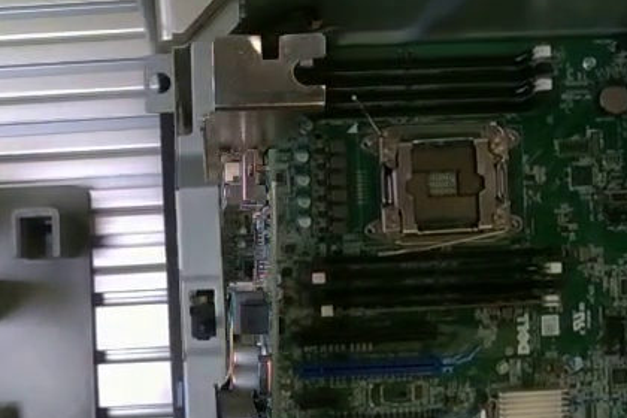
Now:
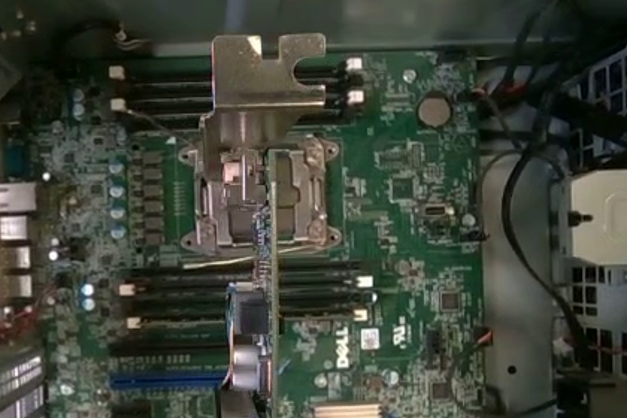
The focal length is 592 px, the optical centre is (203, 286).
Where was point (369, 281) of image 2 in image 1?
[558, 267]
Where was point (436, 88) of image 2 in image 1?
[615, 76]
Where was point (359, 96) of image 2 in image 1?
[547, 83]
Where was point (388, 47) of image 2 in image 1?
[569, 34]
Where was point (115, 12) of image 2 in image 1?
out of view
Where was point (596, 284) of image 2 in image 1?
out of view
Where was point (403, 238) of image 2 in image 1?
[583, 224]
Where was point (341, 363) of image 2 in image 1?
[522, 349]
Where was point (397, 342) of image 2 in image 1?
[577, 328]
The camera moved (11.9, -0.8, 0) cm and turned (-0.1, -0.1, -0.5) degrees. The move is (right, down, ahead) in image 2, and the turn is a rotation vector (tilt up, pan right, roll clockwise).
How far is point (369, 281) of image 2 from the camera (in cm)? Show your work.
In image 1: (558, 267)
Lens distortion: small
Corrected for the turn = (558, 267) rotated by (0.1, 0.1, 0.5) degrees = (560, 269)
Parallax in x = 560 - 369 = 191 px
Pixels from centre = 560 - 203 = 357 px
Depth = (focal length × move right - pixels from centre × move ahead) / parallax = (592 × 11.9 - 357 × 0) / 191 = (7044.8 - 0) / 191 = 7044.8 / 191 = 36.9 cm
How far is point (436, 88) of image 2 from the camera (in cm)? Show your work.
In image 1: (615, 76)
Lens distortion: small
Corrected for the turn = (615, 76) rotated by (0.1, 0.1, 0.5) degrees = (619, 78)
Parallax in x = 619 - 436 = 183 px
Pixels from centre = 619 - 203 = 416 px
Depth = (focal length × move right - pixels from centre × move ahead) / parallax = (592 × 11.9 - 416 × 0) / 183 = (7044.8 - 0) / 183 = 7044.8 / 183 = 38.5 cm
